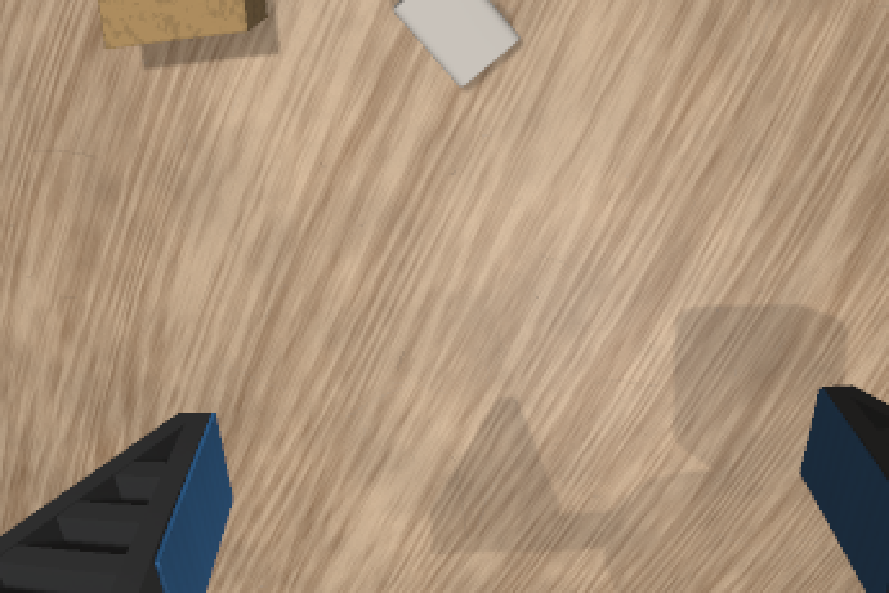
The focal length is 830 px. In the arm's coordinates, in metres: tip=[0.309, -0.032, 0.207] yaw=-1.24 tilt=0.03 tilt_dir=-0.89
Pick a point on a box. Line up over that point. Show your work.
Box: pixel (181, 3)
Going straight down, the gripper lands at: (440, 67)
Gap right in the picture ≈ -0.103 m
Gap up in the picture ≈ 0.041 m
Picture right, in the arm's axes = (cos(yaw), sin(yaw)) = (cos(-1.24), sin(-1.24)) = (0.325, -0.946)
Picture up, in the arm's axes = (-sin(yaw), cos(yaw)) = (0.946, 0.325)
Move = gap right * picture right + gap up * picture up = -0.103 * (0.325, -0.946) + 0.041 * (0.946, 0.325) = (0.005, 0.111) m
New position = tip + move = (0.309, -0.032) + (0.005, 0.111) = (0.314, 0.079) m
Distance to move = sqrt(0.005^2 + 0.111^2) = 0.111 m
Lined up already (within 0.02 m)? 0.111 >= 0.02, so no
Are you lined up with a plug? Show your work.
Plug: pixel (452, 19)
Going straight down, the gripper lands at: (440, 67)
Gap right in the picture ≈ 0.006 m
Gap up in the picture ≈ 0.023 m
Picture right, in the arm's axes = (cos(yaw), sin(yaw)) = (cos(-1.24), sin(-1.24)) = (0.325, -0.946)
Picture up, in the arm's axes = (-sin(yaw), cos(yaw)) = (0.946, 0.325)
Move = gap right * picture right + gap up * picture up = 0.006 * (0.325, -0.946) + 0.023 * (0.946, 0.325) = (0.024, 0.002) m
New position = tip + move = (0.309, -0.032) + (0.024, 0.002) = (0.333, -0.030) m
Distance to move = sqrt(0.024^2 + 0.002^2) = 0.024 m
Lined up (within 0.02 m)? 0.024 >= 0.02, so no
